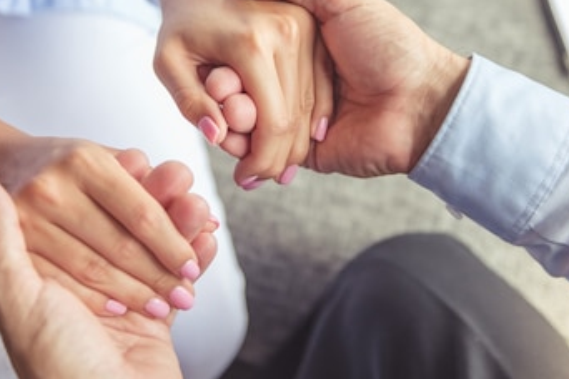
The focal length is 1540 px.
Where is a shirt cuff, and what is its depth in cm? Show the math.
Position in the image: (501, 148)
Edge pixels: (465, 213), (536, 83)
Apparent span = √((536 - 465)² + (213 - 83)²) = 148 px
Actual span ≈ 10.5 cm
Distance from the camera = focal length × actual span / apparent span = 1540 × 10.5 / 148 = 109.3 cm
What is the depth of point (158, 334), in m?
1.063
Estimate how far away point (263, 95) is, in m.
1.106
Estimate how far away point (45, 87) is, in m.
1.235
